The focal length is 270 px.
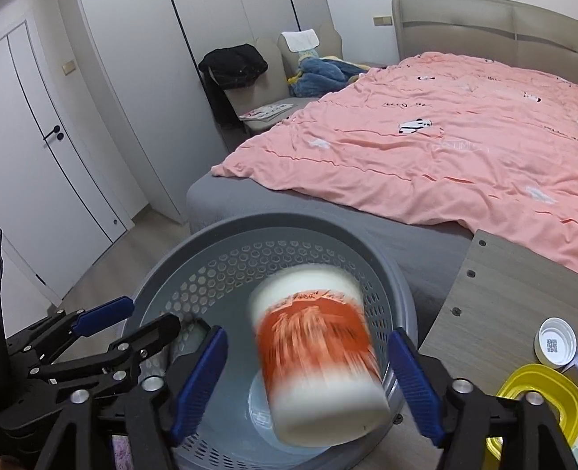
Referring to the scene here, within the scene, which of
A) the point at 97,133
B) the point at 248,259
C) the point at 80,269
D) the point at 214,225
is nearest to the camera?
the point at 214,225

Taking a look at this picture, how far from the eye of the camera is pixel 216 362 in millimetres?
90

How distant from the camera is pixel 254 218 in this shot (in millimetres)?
293

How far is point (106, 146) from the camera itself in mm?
1556

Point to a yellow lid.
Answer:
(543,389)

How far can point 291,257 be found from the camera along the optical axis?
31.5cm

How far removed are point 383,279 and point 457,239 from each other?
0.867 ft

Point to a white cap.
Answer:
(556, 342)

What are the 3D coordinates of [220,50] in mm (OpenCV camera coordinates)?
(-424, -1111, 1331)

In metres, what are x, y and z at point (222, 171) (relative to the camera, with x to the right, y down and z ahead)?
(-0.204, -0.197, 0.811)

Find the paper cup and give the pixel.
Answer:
(315, 357)

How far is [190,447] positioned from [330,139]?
28.28 inches

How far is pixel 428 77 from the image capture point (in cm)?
108.8

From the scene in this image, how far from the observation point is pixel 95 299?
1381 mm

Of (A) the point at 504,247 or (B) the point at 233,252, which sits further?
(B) the point at 233,252

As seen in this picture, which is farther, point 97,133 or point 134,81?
point 97,133

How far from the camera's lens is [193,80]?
1.374 meters

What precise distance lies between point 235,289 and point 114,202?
1896mm

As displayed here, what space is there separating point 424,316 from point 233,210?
0.501 meters

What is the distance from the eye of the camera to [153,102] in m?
1.257
